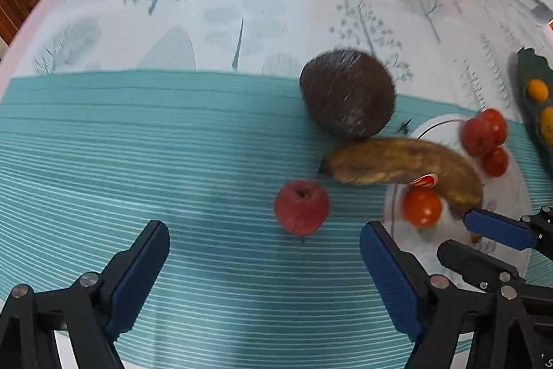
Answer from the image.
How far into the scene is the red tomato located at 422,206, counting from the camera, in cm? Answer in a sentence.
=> From the lens, the red tomato located at 422,206 is about 15.9cm away.
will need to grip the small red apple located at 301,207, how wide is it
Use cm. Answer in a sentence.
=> The breadth of the small red apple located at 301,207 is about 3.3cm.
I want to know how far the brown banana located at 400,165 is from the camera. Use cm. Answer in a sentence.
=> The range from the camera to the brown banana located at 400,165 is 16.0cm.
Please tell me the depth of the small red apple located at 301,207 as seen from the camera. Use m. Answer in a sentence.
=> The small red apple located at 301,207 has a depth from the camera of 0.150m.
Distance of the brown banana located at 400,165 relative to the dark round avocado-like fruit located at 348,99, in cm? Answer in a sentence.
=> In the real scene, the dark round avocado-like fruit located at 348,99 and the brown banana located at 400,165 are separated by 5.6cm, point to point.
